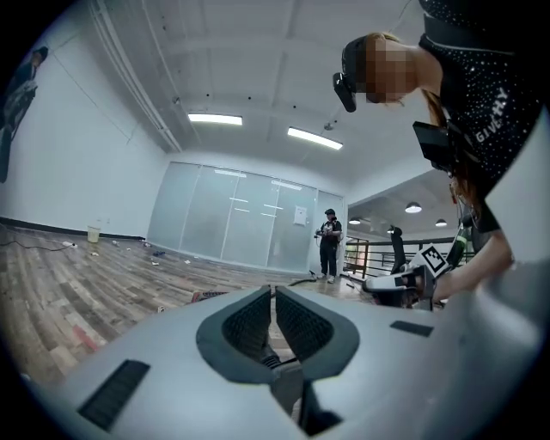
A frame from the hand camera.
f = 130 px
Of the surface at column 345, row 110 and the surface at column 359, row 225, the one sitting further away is the surface at column 359, row 225.
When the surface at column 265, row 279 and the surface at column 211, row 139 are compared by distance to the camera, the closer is the surface at column 265, row 279.
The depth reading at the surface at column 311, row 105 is 244 cm.
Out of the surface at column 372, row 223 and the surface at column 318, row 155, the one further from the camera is the surface at column 372, row 223.
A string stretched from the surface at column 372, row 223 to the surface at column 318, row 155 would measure 453 cm.
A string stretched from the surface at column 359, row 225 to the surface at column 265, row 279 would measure 592 cm.
